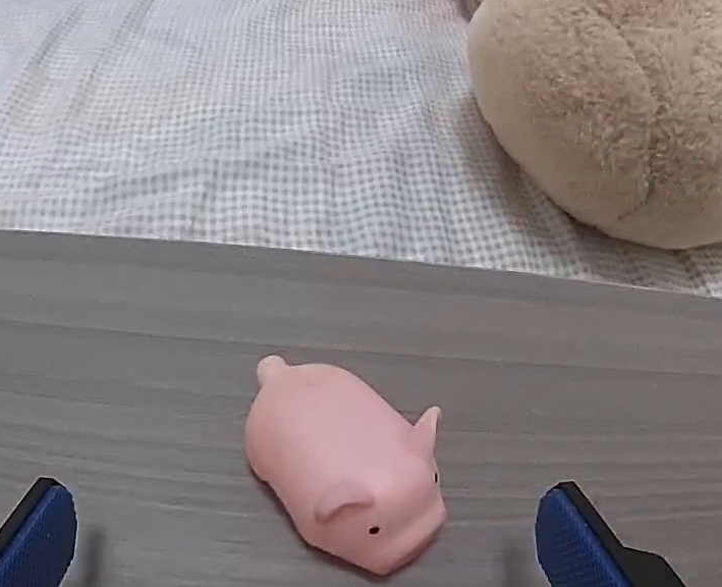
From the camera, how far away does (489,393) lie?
0.538ft

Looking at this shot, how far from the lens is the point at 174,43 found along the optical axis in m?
0.433

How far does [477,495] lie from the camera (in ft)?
0.476

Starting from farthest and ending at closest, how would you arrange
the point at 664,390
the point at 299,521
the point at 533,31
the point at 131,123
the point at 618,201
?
1. the point at 131,123
2. the point at 618,201
3. the point at 533,31
4. the point at 664,390
5. the point at 299,521

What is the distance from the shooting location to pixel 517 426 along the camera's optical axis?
0.522ft

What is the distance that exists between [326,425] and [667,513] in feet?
0.330

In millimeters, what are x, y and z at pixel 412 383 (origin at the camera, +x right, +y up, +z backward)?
(14, -24, -163)

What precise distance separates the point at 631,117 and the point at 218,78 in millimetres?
276

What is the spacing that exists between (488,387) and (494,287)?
3.6 cm

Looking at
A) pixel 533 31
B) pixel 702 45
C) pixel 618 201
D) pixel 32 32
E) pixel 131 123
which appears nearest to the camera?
pixel 702 45

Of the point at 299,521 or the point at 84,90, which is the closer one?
the point at 299,521

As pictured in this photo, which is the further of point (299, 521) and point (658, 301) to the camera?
point (658, 301)

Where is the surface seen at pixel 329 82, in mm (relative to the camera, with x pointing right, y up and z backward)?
(-21, 150, -425)

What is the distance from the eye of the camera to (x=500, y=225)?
0.356 metres

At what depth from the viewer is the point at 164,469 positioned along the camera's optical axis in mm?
137

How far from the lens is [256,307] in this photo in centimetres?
17.0

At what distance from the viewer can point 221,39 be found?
445 millimetres

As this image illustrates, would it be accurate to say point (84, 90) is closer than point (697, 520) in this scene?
No

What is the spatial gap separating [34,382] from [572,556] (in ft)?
0.433

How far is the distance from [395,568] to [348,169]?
0.903ft

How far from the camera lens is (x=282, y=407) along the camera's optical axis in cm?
12.5

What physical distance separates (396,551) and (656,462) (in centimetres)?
8.6

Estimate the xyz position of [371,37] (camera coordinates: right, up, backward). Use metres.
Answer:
(0.011, 0.209, -0.482)
